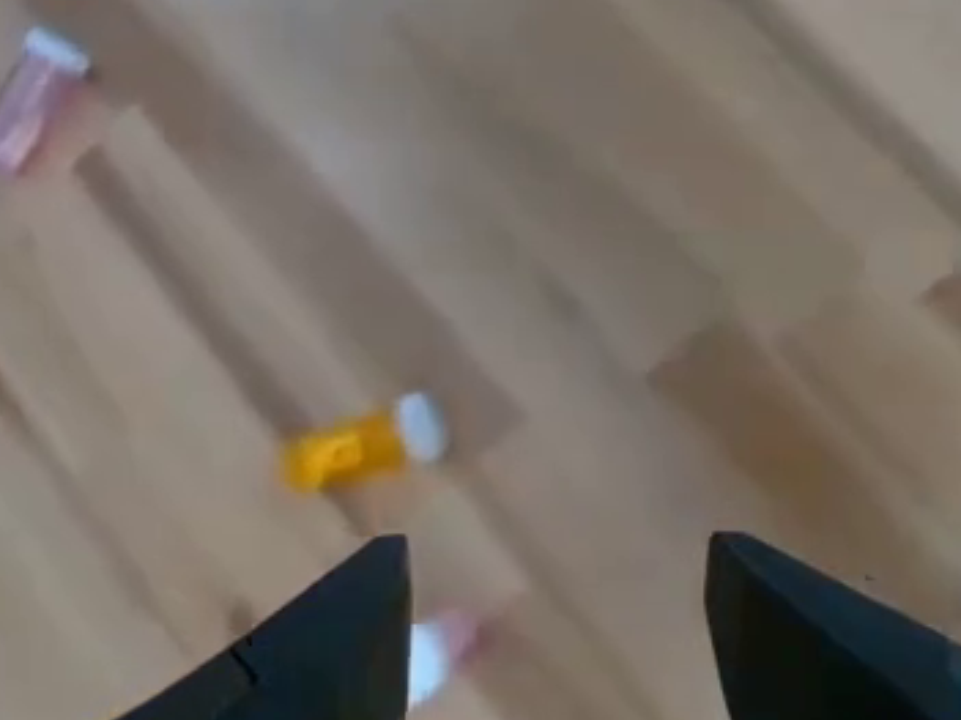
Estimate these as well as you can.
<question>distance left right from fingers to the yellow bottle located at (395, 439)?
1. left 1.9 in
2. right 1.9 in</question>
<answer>1. left 1.9 in</answer>
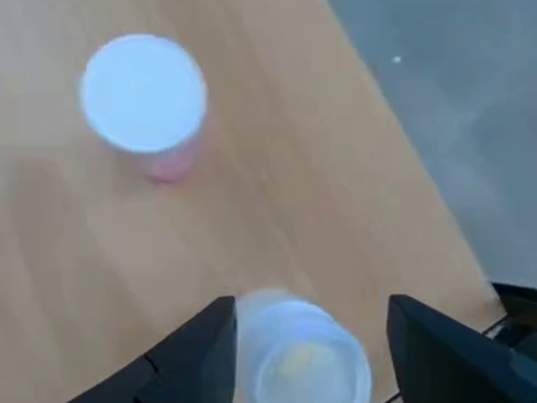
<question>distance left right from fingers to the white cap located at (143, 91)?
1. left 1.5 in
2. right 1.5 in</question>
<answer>1. left 1.5 in</answer>
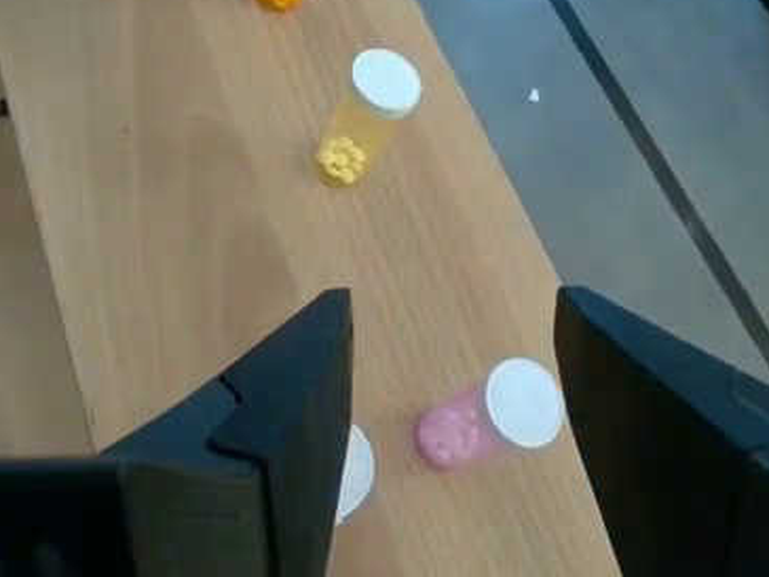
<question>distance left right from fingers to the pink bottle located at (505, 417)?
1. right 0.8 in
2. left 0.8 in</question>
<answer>1. right 0.8 in</answer>
